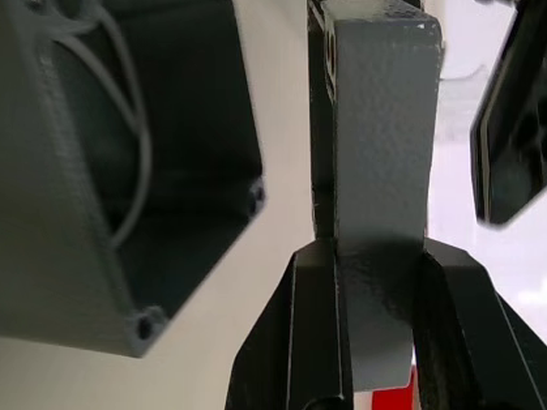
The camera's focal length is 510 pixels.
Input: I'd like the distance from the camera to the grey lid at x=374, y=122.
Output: roughly 8.1 cm
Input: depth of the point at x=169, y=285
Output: roughly 12.9 cm
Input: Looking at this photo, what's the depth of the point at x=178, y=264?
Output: roughly 14.1 cm
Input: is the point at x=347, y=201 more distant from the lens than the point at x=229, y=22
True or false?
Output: false
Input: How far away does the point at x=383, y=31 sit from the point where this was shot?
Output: roughly 7.7 cm
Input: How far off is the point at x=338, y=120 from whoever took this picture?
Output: roughly 8.2 cm
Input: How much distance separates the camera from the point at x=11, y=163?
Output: roughly 9.5 cm
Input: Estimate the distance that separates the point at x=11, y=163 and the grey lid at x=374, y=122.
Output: roughly 6.6 cm
